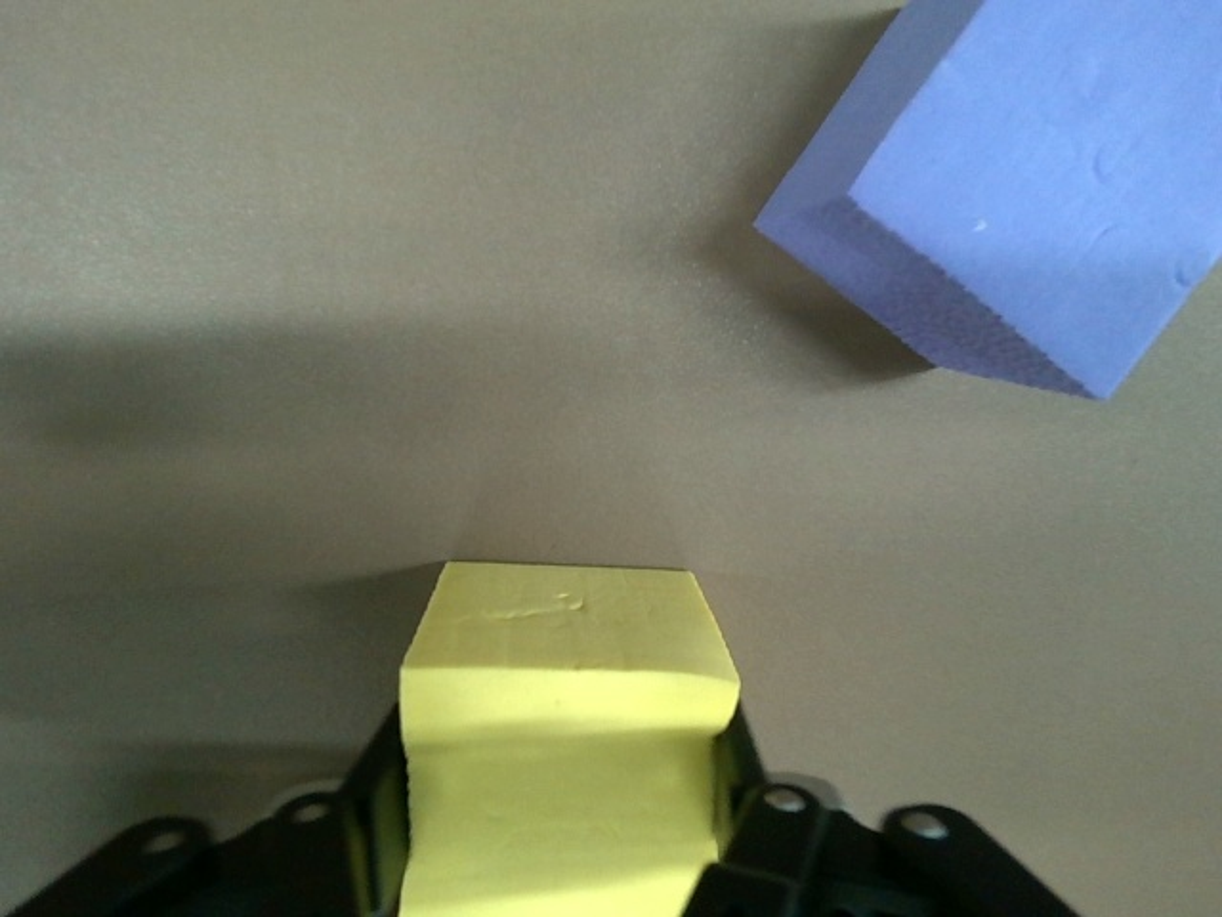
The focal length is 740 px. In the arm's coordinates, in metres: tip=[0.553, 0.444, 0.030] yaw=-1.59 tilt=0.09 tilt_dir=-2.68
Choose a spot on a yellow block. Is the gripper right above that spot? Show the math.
Yellow block: pixel (568, 738)
Where the gripper would land: (566, 730)
Error right in the image ≈ 0.001 m
Error up in the image ≈ 0.015 m
Image right, in the arm's axes = (cos(yaw), sin(yaw)) = (cos(-1.59), sin(-1.59)) = (-0.019, -1.000)
Image up, in the arm's axes = (-sin(yaw), cos(yaw)) = (1.000, -0.019)
Move = error right * image right + error up * image up = 0.001 * (-0.019, -1.000) + 0.015 * (1.000, -0.019) = (0.015, -0.001) m
Target = tip + move = (0.553, 0.444) + (0.015, -0.001) = (0.568, 0.443) m
Distance to move = sqrt(0.015^2 + (-0.001)^2) = 0.015 m
Lined up (within 0.02 m)? 0.015 < 0.02, so yes
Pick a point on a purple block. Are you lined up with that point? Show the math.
Purple block: pixel (1003, 211)
Where the gripper would land: (566, 730)
Error right in the image ≈ 0.074 m
Error up in the image ≈ 0.106 m
Image right, in the arm's axes = (cos(yaw), sin(yaw)) = (cos(-1.59), sin(-1.59)) = (-0.019, -1.000)
Image up, in the arm's axes = (-sin(yaw), cos(yaw)) = (1.000, -0.019)
Move = error right * image right + error up * image up = 0.074 * (-0.019, -1.000) + 0.106 * (1.000, -0.019) = (0.105, -0.076) m
Target = tip + move = (0.553, 0.444) + (0.105, -0.076) = (0.658, 0.368) m
Distance to move = sqrt(0.105^2 + (-0.076)^2) = 0.130 m
Lined up (within 0.02 m)? 0.130 >= 0.02, so no
